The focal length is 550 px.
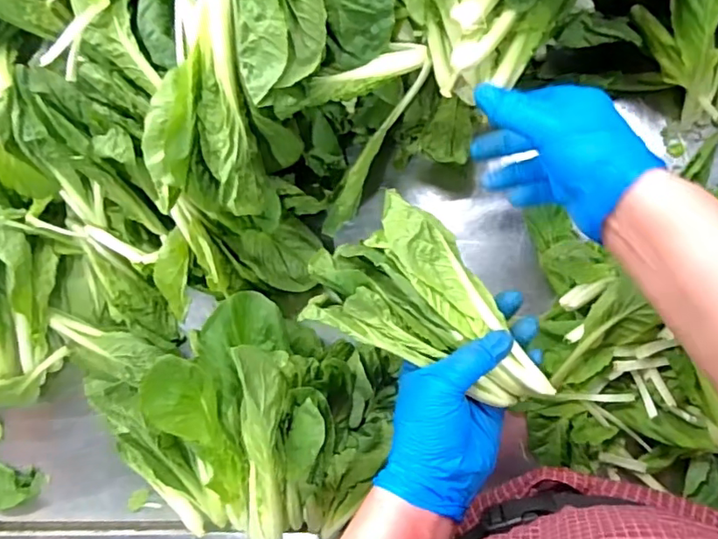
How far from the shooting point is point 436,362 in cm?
36.5

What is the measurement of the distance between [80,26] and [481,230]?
0.367 m

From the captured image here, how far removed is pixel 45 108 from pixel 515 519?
18.21 inches

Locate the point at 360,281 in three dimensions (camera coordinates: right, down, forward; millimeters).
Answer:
(2, 9, 370)

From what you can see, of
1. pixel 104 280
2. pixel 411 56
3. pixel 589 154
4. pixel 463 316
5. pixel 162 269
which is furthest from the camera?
pixel 104 280

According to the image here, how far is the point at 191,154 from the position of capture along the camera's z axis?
40.9cm

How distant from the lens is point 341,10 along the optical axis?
39.7 centimetres

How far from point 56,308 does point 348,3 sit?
39.8cm

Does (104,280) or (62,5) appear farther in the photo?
(104,280)

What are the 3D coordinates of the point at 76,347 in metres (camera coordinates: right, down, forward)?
(-0.283, 0.080, 0.566)

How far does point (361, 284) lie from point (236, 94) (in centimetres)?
16.6

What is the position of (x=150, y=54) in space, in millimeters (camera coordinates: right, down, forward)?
(-154, -159, 425)

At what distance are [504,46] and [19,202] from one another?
1.537 ft

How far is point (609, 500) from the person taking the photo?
388 millimetres

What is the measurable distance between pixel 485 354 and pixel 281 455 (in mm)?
192

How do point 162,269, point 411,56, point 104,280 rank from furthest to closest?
point 104,280 → point 162,269 → point 411,56

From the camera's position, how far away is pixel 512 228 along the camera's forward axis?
51.3cm

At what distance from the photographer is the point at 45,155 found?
48.8cm

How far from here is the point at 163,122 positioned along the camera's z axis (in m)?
0.397

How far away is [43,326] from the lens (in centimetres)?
54.3

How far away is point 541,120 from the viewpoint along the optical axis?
347mm

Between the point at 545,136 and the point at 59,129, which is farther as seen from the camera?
the point at 59,129

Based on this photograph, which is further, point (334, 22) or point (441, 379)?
point (334, 22)
